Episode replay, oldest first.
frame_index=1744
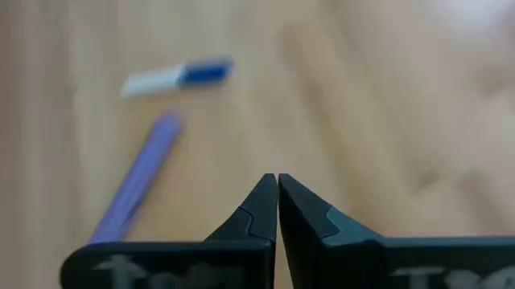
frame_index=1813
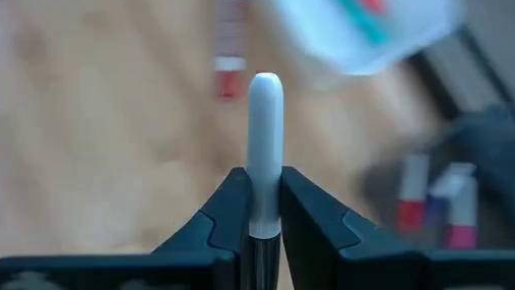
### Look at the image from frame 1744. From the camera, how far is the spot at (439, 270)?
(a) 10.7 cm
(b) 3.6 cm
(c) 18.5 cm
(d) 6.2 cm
b

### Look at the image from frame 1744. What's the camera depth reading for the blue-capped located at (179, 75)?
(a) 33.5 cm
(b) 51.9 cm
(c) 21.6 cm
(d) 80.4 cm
c

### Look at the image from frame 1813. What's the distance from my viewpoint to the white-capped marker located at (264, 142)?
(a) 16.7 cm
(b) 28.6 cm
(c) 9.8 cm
c

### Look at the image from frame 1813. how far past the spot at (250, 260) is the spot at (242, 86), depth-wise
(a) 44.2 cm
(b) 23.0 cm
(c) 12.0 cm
b

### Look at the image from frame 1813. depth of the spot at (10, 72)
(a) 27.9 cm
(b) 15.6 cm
a

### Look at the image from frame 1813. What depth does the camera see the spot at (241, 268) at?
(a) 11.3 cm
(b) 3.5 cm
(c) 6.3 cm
c

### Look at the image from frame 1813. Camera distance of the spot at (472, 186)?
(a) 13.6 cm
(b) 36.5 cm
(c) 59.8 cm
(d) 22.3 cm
b

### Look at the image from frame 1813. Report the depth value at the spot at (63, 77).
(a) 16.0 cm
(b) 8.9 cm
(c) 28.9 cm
c

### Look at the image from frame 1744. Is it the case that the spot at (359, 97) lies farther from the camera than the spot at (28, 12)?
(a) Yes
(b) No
b

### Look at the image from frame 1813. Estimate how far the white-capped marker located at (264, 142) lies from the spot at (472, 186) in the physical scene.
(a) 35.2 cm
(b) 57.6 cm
a

